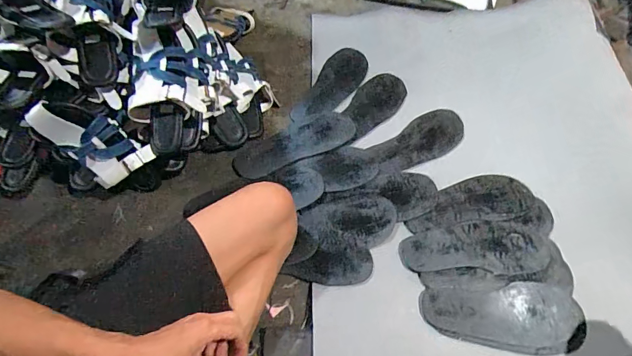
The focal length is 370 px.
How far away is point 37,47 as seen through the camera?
1.865ft

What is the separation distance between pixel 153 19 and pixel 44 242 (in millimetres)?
469

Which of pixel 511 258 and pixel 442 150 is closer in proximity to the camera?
pixel 511 258

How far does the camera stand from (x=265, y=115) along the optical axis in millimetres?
802

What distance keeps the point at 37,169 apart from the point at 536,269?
0.898 m

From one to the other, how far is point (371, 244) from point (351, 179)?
13.5cm

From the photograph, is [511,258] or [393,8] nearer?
[511,258]

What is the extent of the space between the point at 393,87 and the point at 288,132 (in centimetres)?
25.7

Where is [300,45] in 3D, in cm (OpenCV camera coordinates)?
(-4.2, -35.2, 99.1)

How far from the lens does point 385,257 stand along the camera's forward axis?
0.654 metres

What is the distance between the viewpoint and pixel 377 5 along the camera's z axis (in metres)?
0.999

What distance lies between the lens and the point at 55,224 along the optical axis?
706 millimetres

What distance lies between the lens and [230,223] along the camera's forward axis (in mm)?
557

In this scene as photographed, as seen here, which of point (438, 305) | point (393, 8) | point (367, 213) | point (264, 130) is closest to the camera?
point (438, 305)

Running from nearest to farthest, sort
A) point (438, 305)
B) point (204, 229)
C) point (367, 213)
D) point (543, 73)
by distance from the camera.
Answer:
point (204, 229) → point (438, 305) → point (367, 213) → point (543, 73)

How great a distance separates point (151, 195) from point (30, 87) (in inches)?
10.22

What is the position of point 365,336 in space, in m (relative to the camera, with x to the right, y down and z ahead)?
(0.076, 0.244, 0.576)

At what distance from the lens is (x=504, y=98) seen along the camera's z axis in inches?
36.70

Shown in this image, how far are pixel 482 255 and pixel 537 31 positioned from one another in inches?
22.96

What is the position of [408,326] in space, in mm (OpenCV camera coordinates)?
(145, 232, 582)

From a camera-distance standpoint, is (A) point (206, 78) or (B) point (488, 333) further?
(A) point (206, 78)

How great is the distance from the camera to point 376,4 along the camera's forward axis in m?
0.994

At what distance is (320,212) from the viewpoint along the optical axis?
70.6cm
